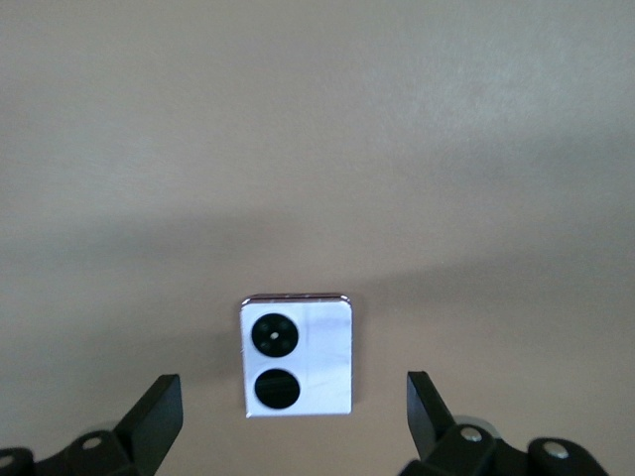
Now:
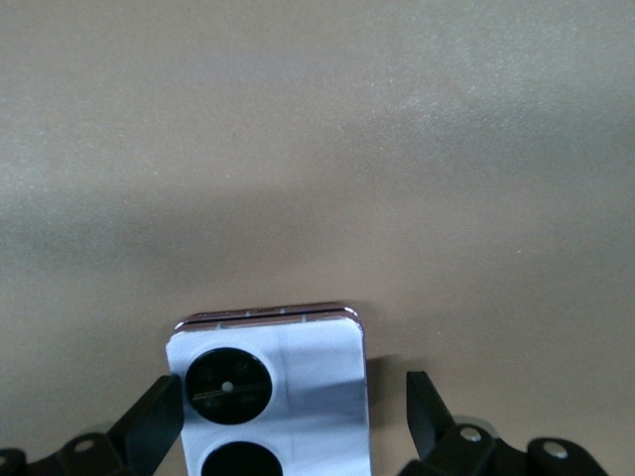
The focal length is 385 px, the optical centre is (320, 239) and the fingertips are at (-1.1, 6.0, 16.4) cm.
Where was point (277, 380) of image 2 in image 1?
[302, 334]
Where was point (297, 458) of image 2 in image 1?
[310, 381]
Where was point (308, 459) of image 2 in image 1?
[315, 382]
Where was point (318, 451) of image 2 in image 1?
[322, 378]
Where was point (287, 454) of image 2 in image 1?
[303, 378]
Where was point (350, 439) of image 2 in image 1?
[341, 372]
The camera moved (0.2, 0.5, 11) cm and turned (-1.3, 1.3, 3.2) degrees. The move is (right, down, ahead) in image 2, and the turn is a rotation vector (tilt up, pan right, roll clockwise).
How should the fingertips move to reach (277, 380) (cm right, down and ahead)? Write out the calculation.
Match in image 1: (302, 334)
Lens distortion: small
Without the rotation = (302, 334) rotated by (1.3, -1.3, -3.2) degrees = (298, 326)
Shift in y = 326 - 380 = -54 px
Pixels from centre = 326 - 239 = 87 px
Depth = (focal length * move down - pixels from centre * move ahead) / shift = (385 * 0.5 - 87 * 11) / (-54) = (192.5 - 957) / (-54) = -764.5 / (-54) = 14.2 cm
Right of the camera = (x - centre x) * depth / focal length = (277 - 320) * 14.2 / 385 = -1.6 cm
Down from the camera = (y - centre y) * depth / focal length = (380 - 239) * 14.2 / 385 = 5.2 cm
From the fingertips = (right, down, depth) - fingertips = (-1.6, 5.2, 14.2) - (-1.1, 6.0, 16.4) = (-0.5, -0.8, -2.2) cm
Between the fingers? maybe
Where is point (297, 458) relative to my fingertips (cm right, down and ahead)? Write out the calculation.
Match in image 1: (310, 381)
Lens distortion: small
Without the rotation = (310, 381) rotated by (1.3, -1.3, -3.2) degrees = (309, 372)
Shift in y = 372 - 458 = -86 px
Pixels from centre = 372 - 239 = 133 px
Depth = (focal length * move down - pixels from centre * move ahead) / shift = (385 * 0.5 - 133 * 11) / (-86) = (192.5 - 1463) / (-86) = -1270.5 / (-86) = 14.8 cm
Right of the camera = (x - centre x) * depth / focal length = (297 - 320) * 14.8 / 385 = -0.9 cm
Down from the camera = (y - centre y) * depth / focal length = (458 - 239) * 14.8 / 385 = 8.4 cm
From the fingertips = (right, down, depth) - fingertips = (-0.9, 8.4, 14.8) - (-1.1, 6.0, 16.4) = (0.2, 2.4, -1.6) cm
Between the fingers? no
